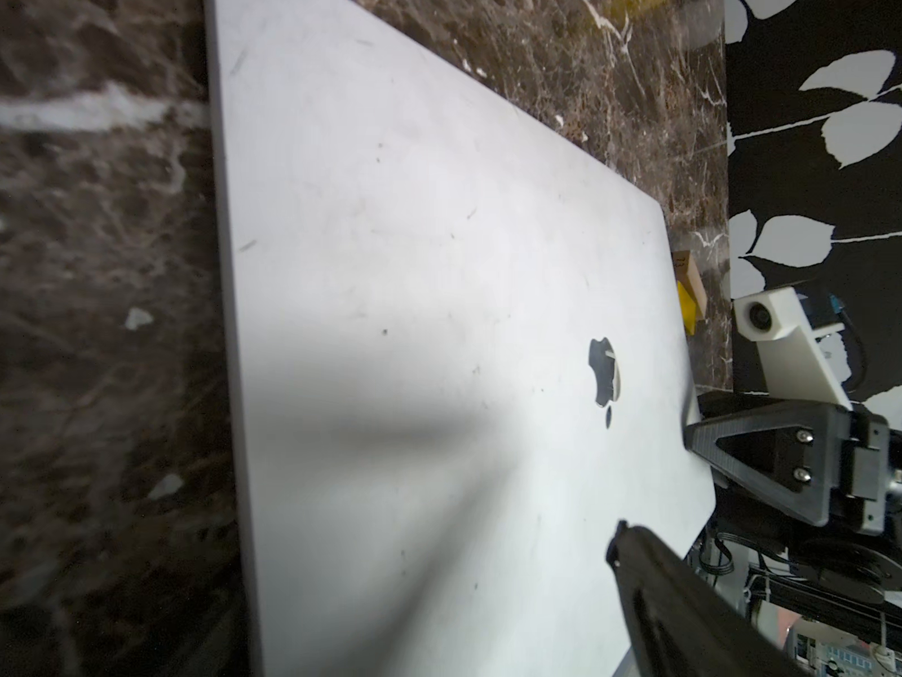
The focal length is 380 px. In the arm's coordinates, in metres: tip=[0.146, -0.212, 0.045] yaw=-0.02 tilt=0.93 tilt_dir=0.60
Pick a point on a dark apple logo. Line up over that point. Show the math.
Dark apple logo: pixel (602, 356)
Going straight down, the gripper lands at: (439, 535)
Gap right in the image ≈ 0.104 m
Gap up in the image ≈ 0.040 m
Image right, in the arm's axes = (cos(yaw), sin(yaw)) = (cos(-0.02), sin(-0.02)) = (1.000, -0.020)
Image up, in the arm's axes = (-sin(yaw), cos(yaw)) = (0.020, 1.000)
Move = gap right × image right + gap up × image up = 0.104 × (1.000, -0.020) + 0.040 × (0.020, 1.000) = (0.105, 0.038) m
Goal = tip + move = (0.146, -0.212) + (0.105, 0.038) = (0.251, -0.174) m
Distance to move = √(0.105² + 0.038²) = 0.112 m
Lined up to begin with (within 0.02 m)? 0.112 ≥ 0.02, so no
